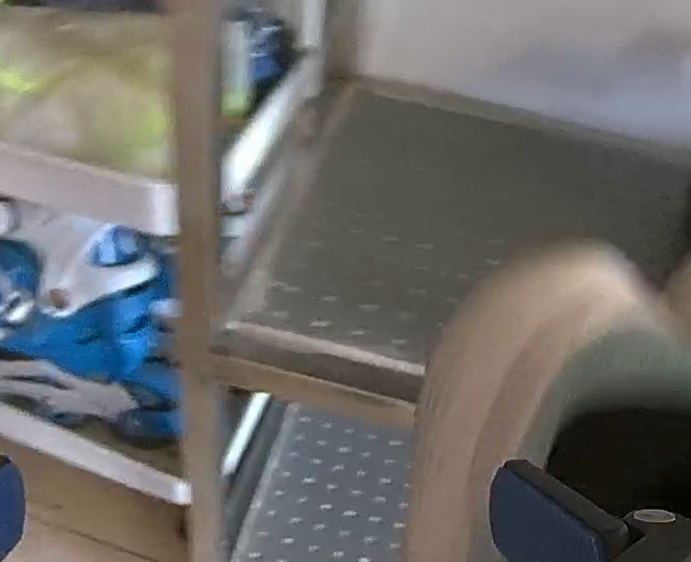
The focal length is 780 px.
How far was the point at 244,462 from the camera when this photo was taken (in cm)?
65.4

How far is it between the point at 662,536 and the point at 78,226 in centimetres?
50.0

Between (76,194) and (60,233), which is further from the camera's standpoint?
(60,233)

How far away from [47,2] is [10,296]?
22.6cm

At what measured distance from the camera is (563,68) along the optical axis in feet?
1.904

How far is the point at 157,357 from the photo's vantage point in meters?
0.608

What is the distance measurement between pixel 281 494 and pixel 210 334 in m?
0.310

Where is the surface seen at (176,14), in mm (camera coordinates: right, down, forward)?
(-58, -94, 259)

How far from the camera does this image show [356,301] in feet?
1.390

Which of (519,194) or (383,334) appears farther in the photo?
(519,194)

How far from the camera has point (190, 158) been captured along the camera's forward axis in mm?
301

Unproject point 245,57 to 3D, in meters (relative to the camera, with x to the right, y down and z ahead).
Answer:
(-0.062, -0.142, 0.479)

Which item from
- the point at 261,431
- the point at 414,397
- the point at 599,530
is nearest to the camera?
the point at 599,530

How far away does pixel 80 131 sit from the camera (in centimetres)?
41.4

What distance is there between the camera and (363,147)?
21.20 inches

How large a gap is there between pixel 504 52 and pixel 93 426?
1.513 ft

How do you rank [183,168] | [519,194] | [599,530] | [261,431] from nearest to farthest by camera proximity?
[599,530] → [183,168] → [519,194] → [261,431]

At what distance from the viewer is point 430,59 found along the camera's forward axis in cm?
60.2

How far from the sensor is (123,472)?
24.96 inches

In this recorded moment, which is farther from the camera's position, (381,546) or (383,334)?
(381,546)

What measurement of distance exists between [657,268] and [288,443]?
1.171ft

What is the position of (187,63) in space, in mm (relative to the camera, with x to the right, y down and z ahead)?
(-56, -79, 271)

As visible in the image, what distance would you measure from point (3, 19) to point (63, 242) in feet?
0.560
